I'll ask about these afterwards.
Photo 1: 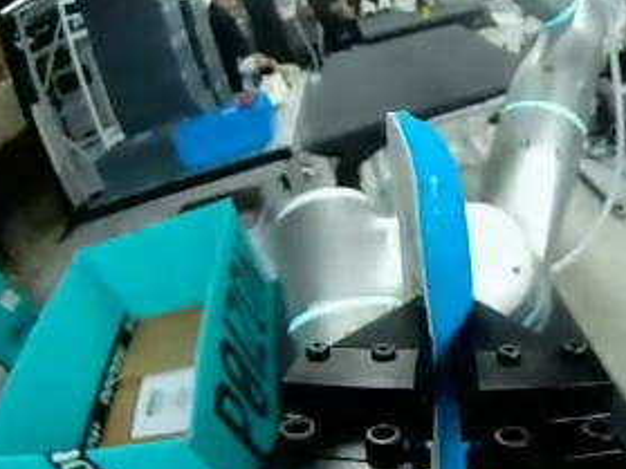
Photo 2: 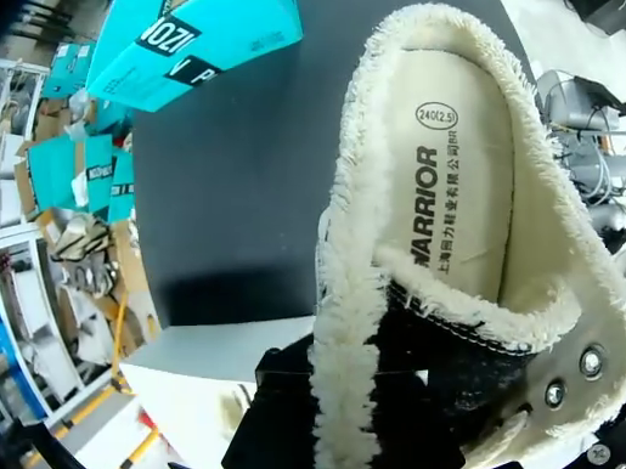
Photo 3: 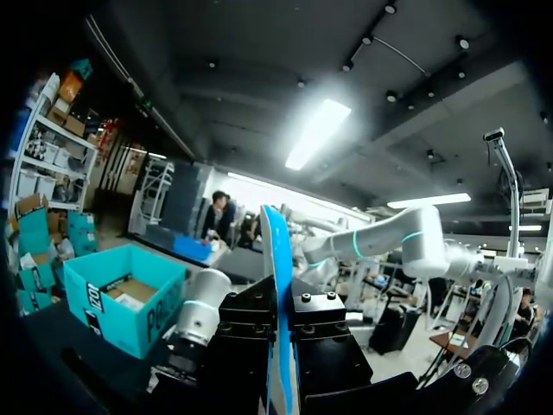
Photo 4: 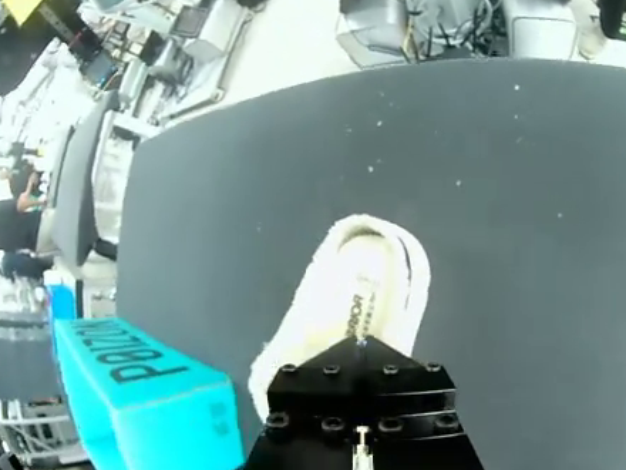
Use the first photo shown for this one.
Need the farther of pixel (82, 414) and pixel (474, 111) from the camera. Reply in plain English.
Out of pixel (82, 414) and pixel (474, 111), the one further from the camera is pixel (474, 111).

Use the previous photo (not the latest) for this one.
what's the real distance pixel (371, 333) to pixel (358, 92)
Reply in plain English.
A straight line from pixel (371, 333) to pixel (358, 92) would be 285.5 cm long.

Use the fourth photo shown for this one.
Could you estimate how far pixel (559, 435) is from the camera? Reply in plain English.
Measured from the camera, pixel (559, 435) is 13.3 cm away.

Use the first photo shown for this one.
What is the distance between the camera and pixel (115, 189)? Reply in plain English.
The depth of pixel (115, 189) is 150.9 cm.

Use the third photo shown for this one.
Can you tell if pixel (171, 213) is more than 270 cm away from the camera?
No

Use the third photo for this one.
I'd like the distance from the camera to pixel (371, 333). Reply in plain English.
Measured from the camera, pixel (371, 333) is 159.3 cm away.

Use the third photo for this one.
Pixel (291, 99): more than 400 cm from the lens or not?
No

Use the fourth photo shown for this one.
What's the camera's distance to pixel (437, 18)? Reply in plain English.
Looking through the camera, pixel (437, 18) is about 73.3 cm away.

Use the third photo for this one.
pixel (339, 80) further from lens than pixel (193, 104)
No

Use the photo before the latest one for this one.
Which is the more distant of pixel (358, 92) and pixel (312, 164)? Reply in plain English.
Between pixel (312, 164) and pixel (358, 92), the one that lies farther from the camera is pixel (312, 164).

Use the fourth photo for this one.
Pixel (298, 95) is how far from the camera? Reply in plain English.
The camera's distance to pixel (298, 95) comes out to 30.5 cm.

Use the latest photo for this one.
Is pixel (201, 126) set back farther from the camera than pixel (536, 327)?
Yes

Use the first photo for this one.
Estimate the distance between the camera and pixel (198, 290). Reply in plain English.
The distance from the camera to pixel (198, 290) is 73.7 cm.

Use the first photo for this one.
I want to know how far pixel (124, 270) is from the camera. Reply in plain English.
Measured from the camera, pixel (124, 270) is 71.7 cm away.

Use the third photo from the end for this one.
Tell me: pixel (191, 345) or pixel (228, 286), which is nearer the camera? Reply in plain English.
Of pixel (228, 286) and pixel (191, 345), the one nearer the lens is pixel (191, 345).

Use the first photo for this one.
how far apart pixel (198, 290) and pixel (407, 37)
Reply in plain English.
The direct distance between pixel (198, 290) and pixel (407, 37) works out to 187.0 cm.

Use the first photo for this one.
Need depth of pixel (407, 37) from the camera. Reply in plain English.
Pixel (407, 37) has a depth from the camera of 214.8 cm.

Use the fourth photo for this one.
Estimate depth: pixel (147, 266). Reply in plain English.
Pixel (147, 266) appears at a camera distance of 45.1 cm.

